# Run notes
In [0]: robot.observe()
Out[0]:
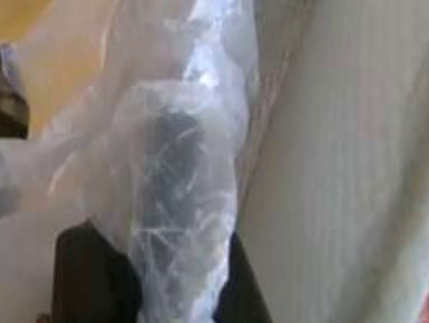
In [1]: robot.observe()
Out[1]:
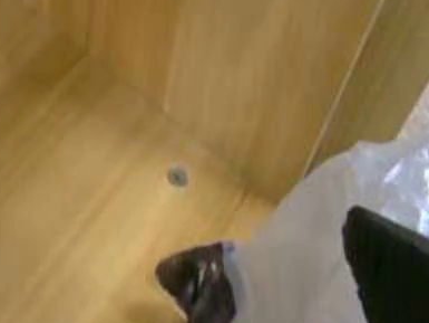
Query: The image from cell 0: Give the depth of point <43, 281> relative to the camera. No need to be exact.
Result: 0.13 m.
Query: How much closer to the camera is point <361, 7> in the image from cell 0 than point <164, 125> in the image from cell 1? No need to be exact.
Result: 0.28 m.
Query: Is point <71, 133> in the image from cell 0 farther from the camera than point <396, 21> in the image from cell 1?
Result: Nope.
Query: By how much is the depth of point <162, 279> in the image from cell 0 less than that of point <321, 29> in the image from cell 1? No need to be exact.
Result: 0.25 m.
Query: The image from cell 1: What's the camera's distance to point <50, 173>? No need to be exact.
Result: 0.37 m.
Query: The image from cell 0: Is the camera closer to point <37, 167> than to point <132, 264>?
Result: Nope.
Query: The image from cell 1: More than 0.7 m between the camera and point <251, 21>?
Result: Nope.
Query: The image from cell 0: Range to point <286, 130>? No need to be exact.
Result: 0.15 m.
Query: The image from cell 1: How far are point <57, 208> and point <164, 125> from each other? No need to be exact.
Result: 0.10 m.
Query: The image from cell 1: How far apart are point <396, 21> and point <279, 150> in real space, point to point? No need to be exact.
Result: 0.11 m.
